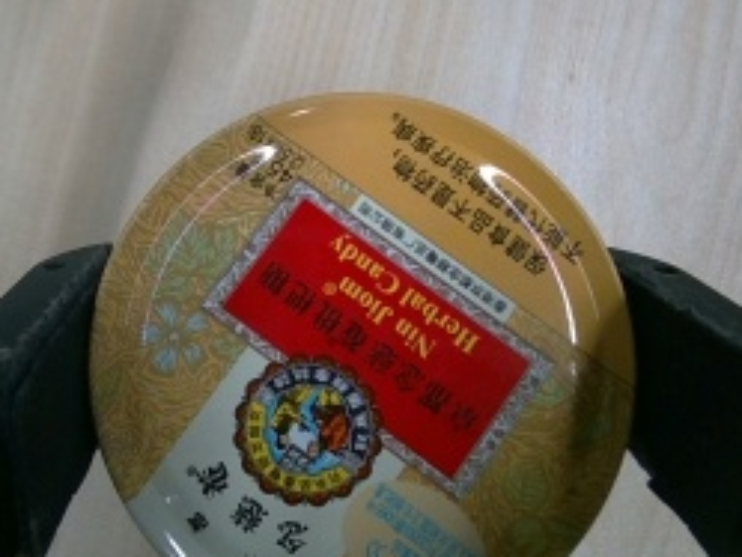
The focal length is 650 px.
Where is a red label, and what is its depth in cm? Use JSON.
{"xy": [329, 299], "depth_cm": 7.6}
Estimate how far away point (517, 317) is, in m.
0.08
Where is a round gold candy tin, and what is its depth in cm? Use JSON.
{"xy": [365, 355], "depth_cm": 7.6}
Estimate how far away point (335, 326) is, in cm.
7.6
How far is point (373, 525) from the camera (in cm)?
7.6
